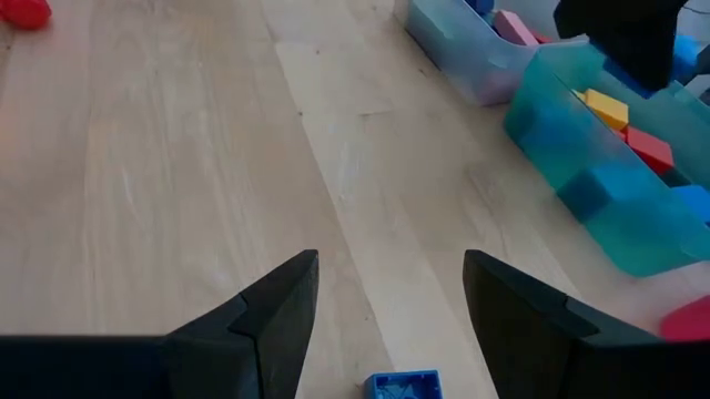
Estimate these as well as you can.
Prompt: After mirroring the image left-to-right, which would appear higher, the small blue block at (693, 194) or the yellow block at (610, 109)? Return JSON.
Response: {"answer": "the yellow block"}

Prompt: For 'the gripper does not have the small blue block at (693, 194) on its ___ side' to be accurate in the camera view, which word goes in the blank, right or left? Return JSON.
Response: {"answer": "left"}

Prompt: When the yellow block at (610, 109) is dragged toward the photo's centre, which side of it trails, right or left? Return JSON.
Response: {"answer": "right"}

